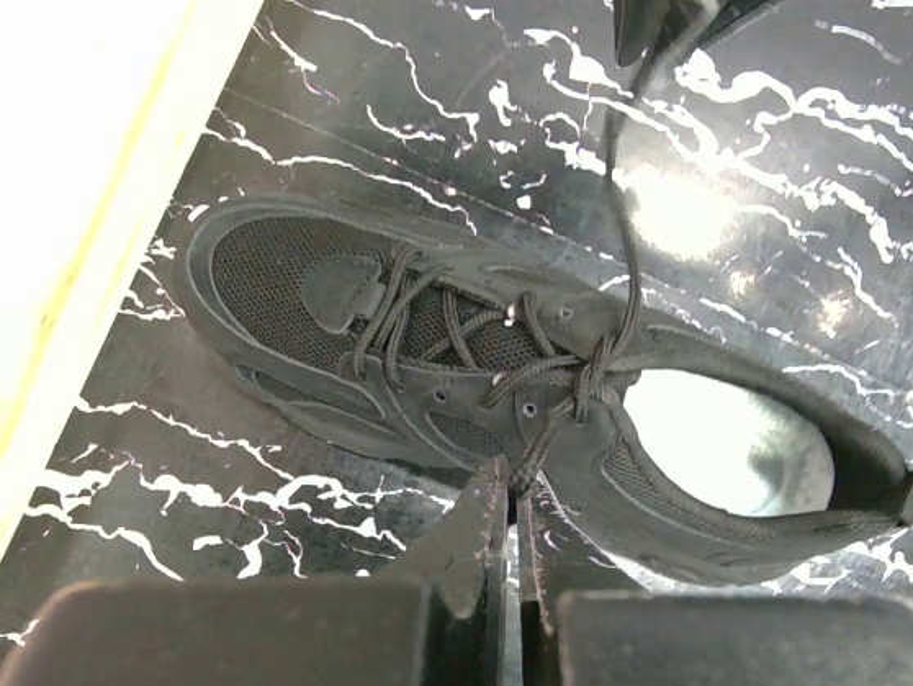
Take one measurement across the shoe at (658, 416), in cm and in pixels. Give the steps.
True size ≈ 25.6 cm
Endpoints: (196, 234), (912, 517)
Apparent size = √((912 − 196)² + (517 − 234)²) = 770 px
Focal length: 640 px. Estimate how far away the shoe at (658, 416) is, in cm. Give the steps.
Depth = focal length × true size ÷ apparent size = 640 × 25.6 ÷ 770 = 21.3 cm
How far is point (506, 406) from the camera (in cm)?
19.7
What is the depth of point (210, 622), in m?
0.033
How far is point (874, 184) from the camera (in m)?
0.339
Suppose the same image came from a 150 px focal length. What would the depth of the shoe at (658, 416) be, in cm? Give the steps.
Depth = focal length × true size ÷ apparent size = 150 × 25.6 ÷ 770 = 5.0 cm
